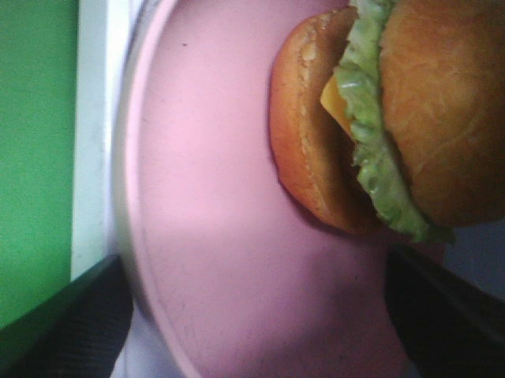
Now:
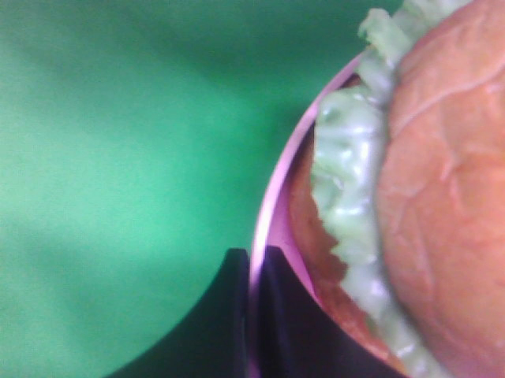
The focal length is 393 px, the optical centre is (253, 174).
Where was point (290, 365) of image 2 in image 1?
on the gripper
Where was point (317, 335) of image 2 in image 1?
on the gripper
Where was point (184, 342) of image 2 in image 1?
on the gripper
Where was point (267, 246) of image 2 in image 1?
moved
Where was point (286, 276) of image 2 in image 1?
on the gripper
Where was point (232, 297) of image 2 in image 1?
on the gripper
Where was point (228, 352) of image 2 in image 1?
on the gripper
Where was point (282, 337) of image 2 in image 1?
on the gripper
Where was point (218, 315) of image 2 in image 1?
on the gripper
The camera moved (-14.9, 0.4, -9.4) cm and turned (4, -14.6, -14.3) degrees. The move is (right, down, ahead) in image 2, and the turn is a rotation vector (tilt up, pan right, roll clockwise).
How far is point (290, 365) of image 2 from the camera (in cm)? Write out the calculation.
Match in image 1: it moves with the camera, so can't triangulate
Depth by eye ~ 6.4 cm
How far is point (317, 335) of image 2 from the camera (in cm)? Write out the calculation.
Match in image 1: it moves with the camera, so can't triangulate
Depth by eye ~ 7.4 cm
